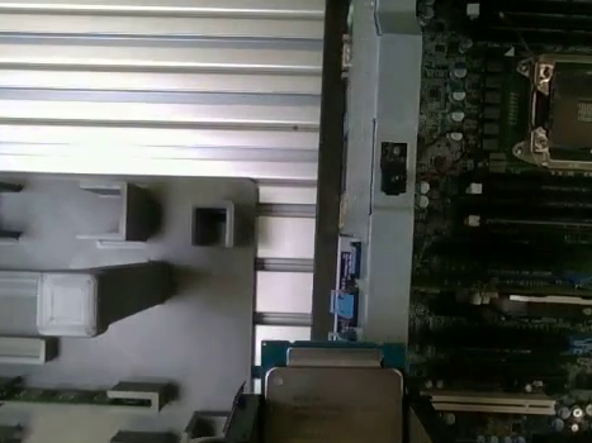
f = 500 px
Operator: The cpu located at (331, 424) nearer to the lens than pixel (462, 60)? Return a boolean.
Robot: True
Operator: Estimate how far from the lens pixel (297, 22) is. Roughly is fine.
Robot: Approximately 37 centimetres.
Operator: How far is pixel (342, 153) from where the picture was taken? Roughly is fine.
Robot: 34 centimetres or so.
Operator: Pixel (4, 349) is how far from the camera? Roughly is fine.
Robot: It's 35 centimetres away.
